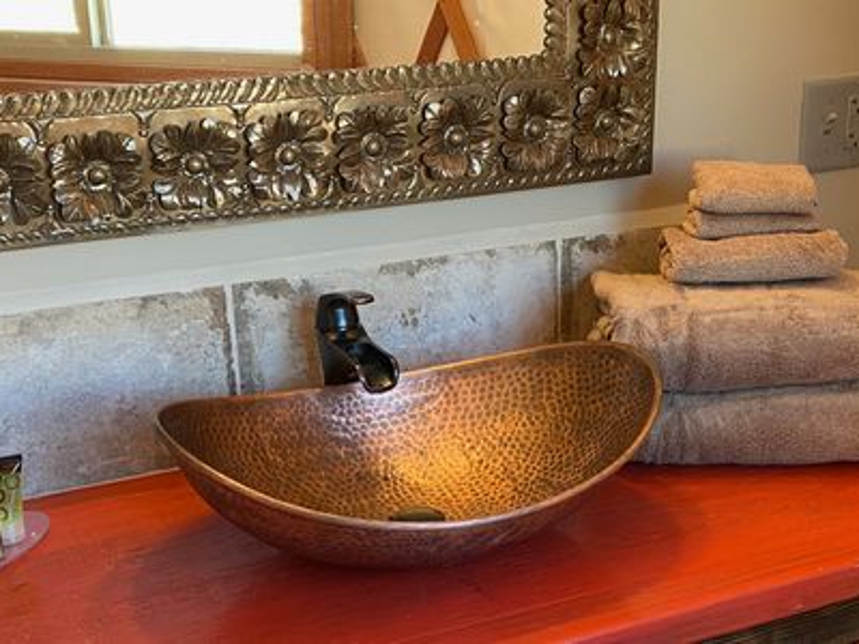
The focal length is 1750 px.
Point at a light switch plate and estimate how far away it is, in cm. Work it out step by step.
Location: (840, 121)
Edge pixels: (821, 170), (857, 76)
Apparent size = sqrt((857 - 821)^2 + (170 - 76)^2) = 101 px
Real size: about 11.1 cm
Distance = focal length * real size / apparent size = 1750 * 11.1 / 101 = 192.3 cm
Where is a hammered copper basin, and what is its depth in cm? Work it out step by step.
Location: (417, 451)
Edge pixels: (194, 486), (653, 417)
Apparent size = sqrt((653 - 194)^2 + (486 - 417)^2) = 464 px
Real size: about 44.4 cm
Distance = focal length * real size / apparent size = 1750 * 44.4 / 464 = 167.5 cm
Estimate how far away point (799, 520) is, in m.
1.637
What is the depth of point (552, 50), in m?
1.762
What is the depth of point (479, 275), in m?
1.809
